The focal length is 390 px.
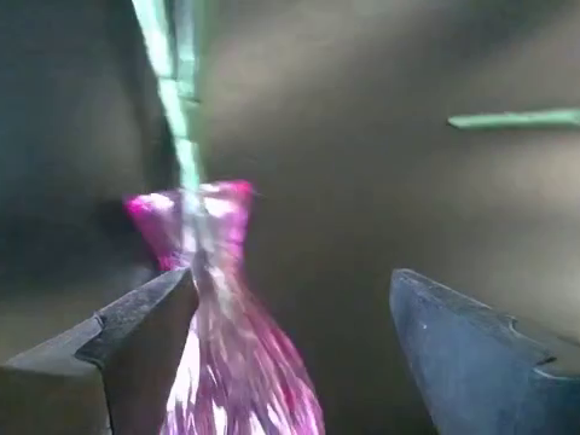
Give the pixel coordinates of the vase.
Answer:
(235, 352)

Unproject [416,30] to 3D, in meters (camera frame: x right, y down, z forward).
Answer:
(0.055, -0.082, 0.176)

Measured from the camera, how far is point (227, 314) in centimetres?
12.6

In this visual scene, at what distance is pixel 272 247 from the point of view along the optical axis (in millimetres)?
156

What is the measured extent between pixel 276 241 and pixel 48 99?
9.2 centimetres

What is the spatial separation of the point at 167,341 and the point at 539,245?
250 millimetres

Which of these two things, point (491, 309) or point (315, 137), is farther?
point (315, 137)

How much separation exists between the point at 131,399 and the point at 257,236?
0.092 m

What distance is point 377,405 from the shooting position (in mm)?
204

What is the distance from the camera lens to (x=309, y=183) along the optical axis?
161mm

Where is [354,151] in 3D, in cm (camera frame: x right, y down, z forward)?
(2.7, -2.8, 16.9)

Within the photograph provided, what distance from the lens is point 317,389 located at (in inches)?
7.12

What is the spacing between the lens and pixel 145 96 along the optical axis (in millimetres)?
123

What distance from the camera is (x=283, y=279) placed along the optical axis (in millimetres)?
162

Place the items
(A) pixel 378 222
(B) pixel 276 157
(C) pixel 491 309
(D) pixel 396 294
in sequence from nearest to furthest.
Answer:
(C) pixel 491 309
(D) pixel 396 294
(B) pixel 276 157
(A) pixel 378 222

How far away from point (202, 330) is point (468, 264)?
16.0cm

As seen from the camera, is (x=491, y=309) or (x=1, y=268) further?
(x=1, y=268)

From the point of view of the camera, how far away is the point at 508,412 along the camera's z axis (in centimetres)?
6.7
